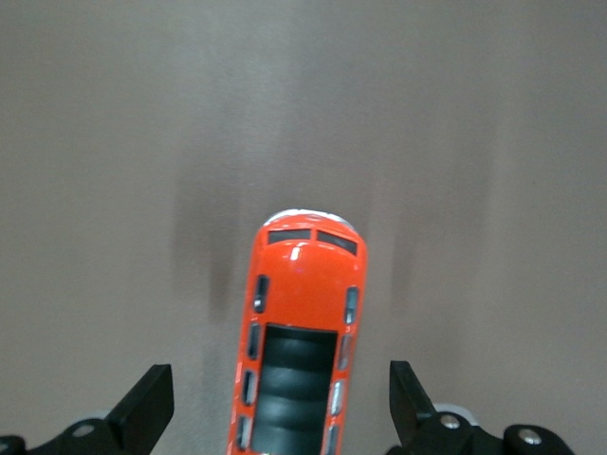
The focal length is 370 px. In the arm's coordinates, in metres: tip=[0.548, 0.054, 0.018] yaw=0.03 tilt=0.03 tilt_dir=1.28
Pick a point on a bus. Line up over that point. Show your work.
Bus: at (299, 341)
Going straight down, the gripper lands at: (283, 370)
Offset right in the image ≈ 0.008 m
Offset up in the image ≈ 0.020 m
Image right, in the arm's axes = (cos(yaw), sin(yaw)) = (cos(0.03), sin(0.03)) = (1.000, 0.030)
Image up, in the arm's axes = (-sin(yaw), cos(yaw)) = (-0.030, 1.000)
Move = offset right * image right + offset up * image up = 0.008 * (1.000, 0.030) + 0.020 * (-0.030, 1.000) = (0.007, 0.020) m
Goal = tip + move = (0.548, 0.054) + (0.007, 0.020) = (0.555, 0.074) m
Length of the move = sqrt(0.007^2 + 0.020^2) = 0.021 m
Lined up before moving (within 0.02 m)? 0.021 >= 0.02, so no
